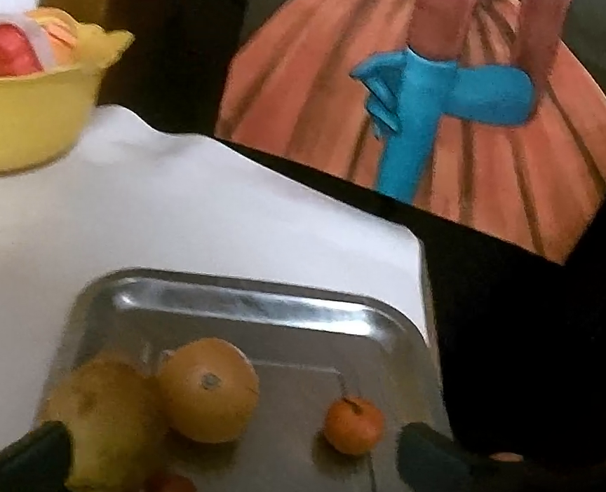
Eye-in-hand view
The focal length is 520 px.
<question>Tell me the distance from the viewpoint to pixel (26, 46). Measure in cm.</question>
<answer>30.1</answer>
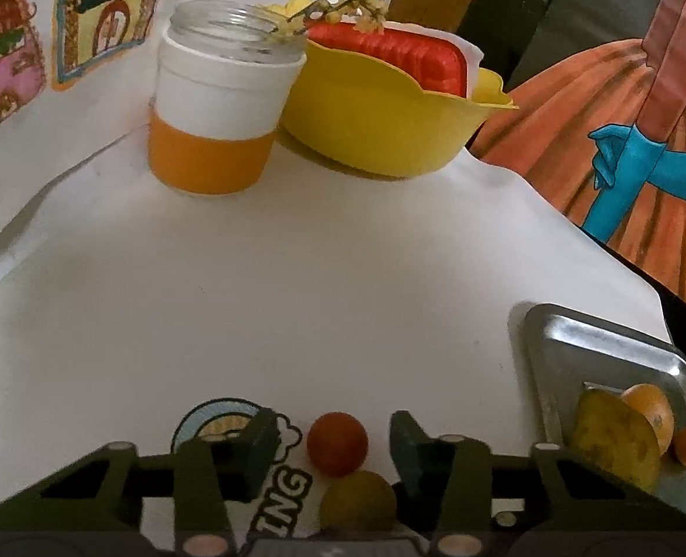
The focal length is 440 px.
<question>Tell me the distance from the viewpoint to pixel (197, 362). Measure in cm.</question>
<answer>17.3</answer>
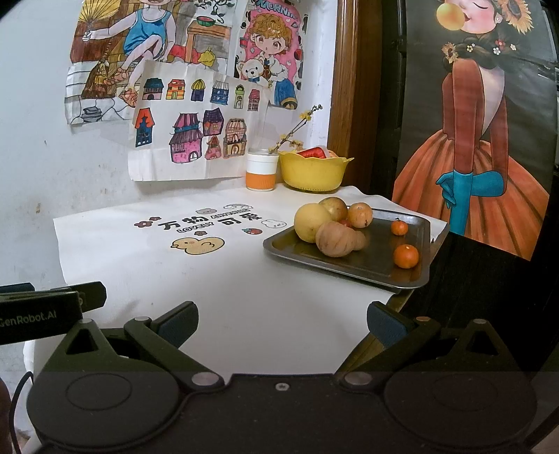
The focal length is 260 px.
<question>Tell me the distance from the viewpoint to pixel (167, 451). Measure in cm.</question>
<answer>3.1</answer>
